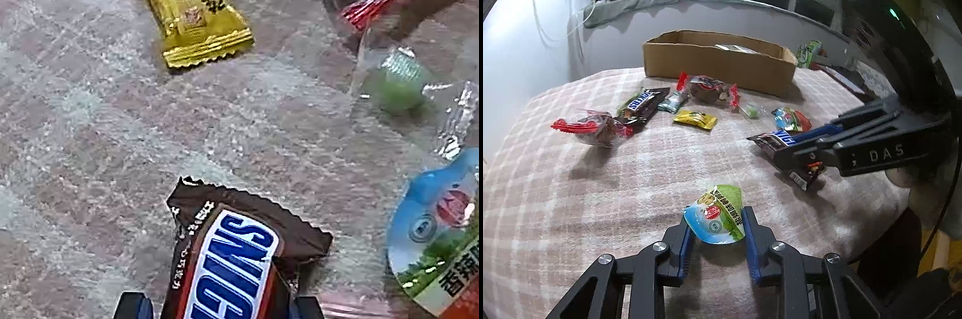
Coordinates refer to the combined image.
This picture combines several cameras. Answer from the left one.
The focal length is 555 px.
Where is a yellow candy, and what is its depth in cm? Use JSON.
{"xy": [195, 14], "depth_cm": 17.0}
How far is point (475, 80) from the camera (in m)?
0.15
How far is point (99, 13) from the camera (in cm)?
18.8
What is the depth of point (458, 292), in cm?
11.0
